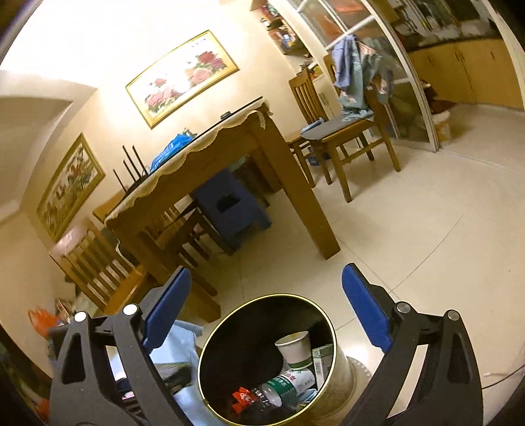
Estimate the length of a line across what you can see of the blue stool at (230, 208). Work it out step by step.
Actual size ≈ 35.1 cm
Opposite edges: (211, 223), (251, 194)
Apparent size = sqrt((251 - 211)^2 + (223 - 194)^2) = 49 px
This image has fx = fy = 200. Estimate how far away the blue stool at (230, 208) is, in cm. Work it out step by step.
Distance = focal length * actual size / apparent size = 200 * 35.1 / 49 = 143.3 cm
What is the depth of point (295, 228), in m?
1.33
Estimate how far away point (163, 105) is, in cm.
181.3
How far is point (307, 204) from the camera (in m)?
0.81
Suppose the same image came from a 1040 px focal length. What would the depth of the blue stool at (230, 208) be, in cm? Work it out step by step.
Distance = focal length * actual size / apparent size = 1040 * 35.1 / 49 = 745.0 cm
